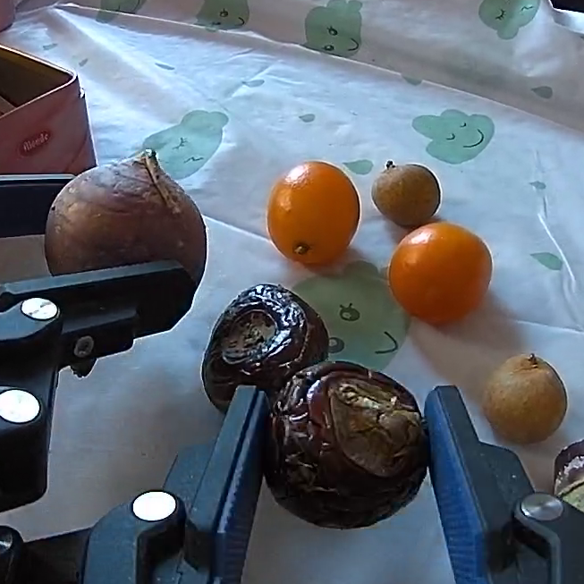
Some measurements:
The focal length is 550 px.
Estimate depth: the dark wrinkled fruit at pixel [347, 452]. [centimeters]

10.2 cm from the camera.

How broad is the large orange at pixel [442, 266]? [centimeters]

Around 3.3 cm across.

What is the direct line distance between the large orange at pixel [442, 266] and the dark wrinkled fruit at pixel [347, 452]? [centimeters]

Close to 8.8 cm.

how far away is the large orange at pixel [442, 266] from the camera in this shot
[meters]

Depth: 0.176 m.

